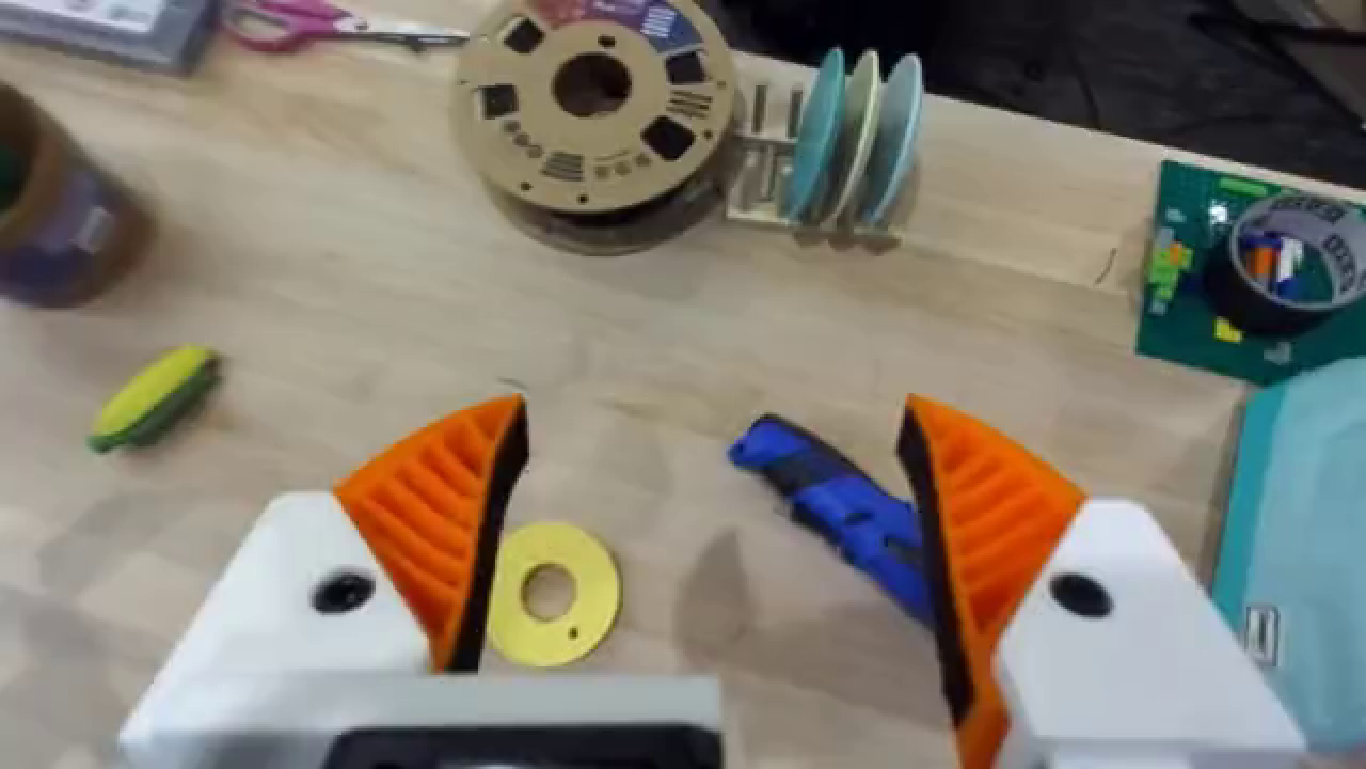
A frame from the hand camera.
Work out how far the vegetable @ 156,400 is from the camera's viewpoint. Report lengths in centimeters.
Roughly 52.4cm
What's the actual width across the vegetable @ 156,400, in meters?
Roughly 0.040m
